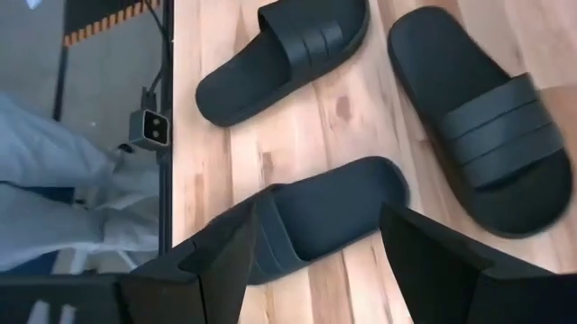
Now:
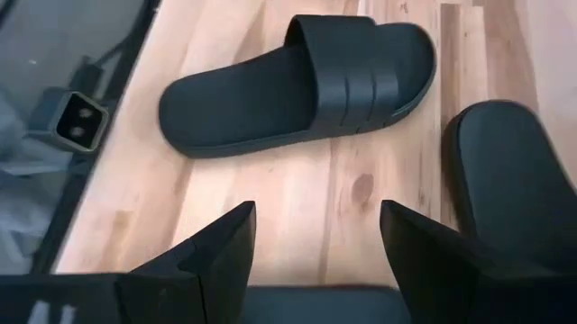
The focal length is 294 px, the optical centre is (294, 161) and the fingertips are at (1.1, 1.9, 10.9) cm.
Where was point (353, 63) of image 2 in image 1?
[304, 25]
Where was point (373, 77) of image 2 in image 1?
[321, 30]
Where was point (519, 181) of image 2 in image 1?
[442, 60]
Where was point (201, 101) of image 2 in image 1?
[220, 87]
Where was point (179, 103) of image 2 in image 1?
[208, 95]
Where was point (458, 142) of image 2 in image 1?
[393, 51]
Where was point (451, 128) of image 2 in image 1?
[388, 42]
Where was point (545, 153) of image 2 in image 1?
[459, 35]
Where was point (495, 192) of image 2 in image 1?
[426, 73]
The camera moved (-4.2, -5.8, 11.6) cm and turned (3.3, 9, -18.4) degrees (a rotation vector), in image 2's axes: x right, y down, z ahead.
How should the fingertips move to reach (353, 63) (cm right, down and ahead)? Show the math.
In image 1: (304, 25)
Lens distortion: small
With the camera's turn undone = (304, 25) rotated by (-3.3, -9, 18.4) degrees = (298, 48)
Shift in x = 298 - 353 = -55 px
Pixels from centre = 298 - 294 = 4 px
Depth = (focal length * move right - pixels from centre * move ahead) / shift = (294 * (-4.2) - 4 * 11.6) / (-55) = (-1234.8 - 46.4) / (-55) = -1281.2 / (-55) = 23.3 cm
Right of the camera = (x - centre x) * depth / focal length = (353 - 294) * 23.3 / 294 = 4.7 cm
Down from the camera = (y - centre y) * depth / focal length = (63 - 161) * 23.3 / 294 = -7.8 cm
Offset = (right, down, depth) - fingertips = (4.7, -7.8, 23.3) - (1.1, 1.9, 10.9) = (3.6, -9.7, 12.4) cm
Between the fingers? no
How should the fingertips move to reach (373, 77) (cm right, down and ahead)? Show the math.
In image 1: (321, 30)
Lens distortion: small
With the camera's turn undone = (321, 30) rotated by (-3.3, -9, 18.4) degrees = (311, 58)
Shift in x = 311 - 373 = -62 px
Pixels from centre = 311 - 294 = 17 px
Depth = (focal length * move right - pixels from centre * move ahead) / shift = (294 * (-4.2) - 17 * 11.6) / (-62) = (-1234.8 - 197.2) / (-62) = -1432 / (-62) = 23.1 cm
Right of the camera = (x - centre x) * depth / focal length = (373 - 294) * 23.1 / 294 = 6.2 cm
Down from the camera = (y - centre y) * depth / focal length = (77 - 161) * 23.1 / 294 = -6.6 cm
Offset = (right, down, depth) - fingertips = (6.2, -6.6, 23.1) - (1.1, 1.9, 10.9) = (5.1, -8.5, 12.2) cm
Between the fingers? no
